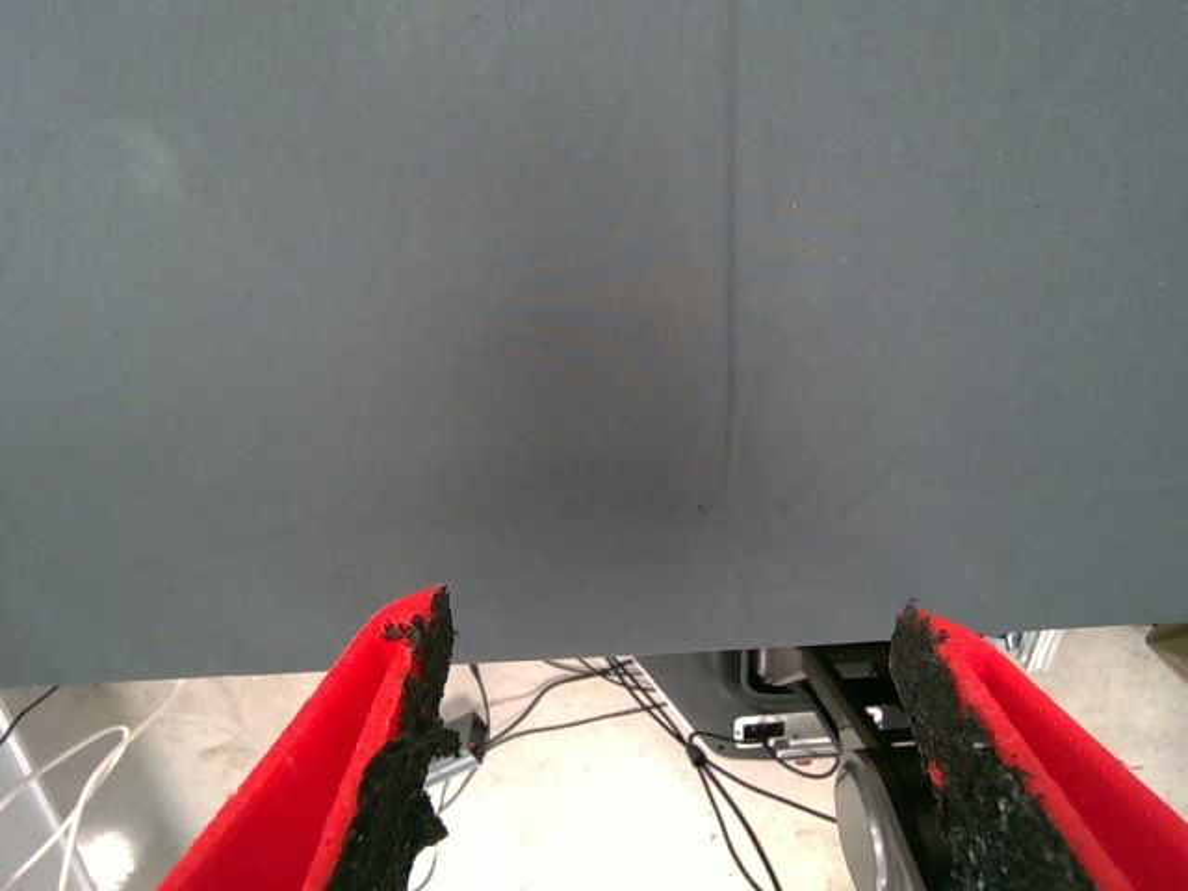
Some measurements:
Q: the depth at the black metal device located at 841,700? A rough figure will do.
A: 728 millimeters.
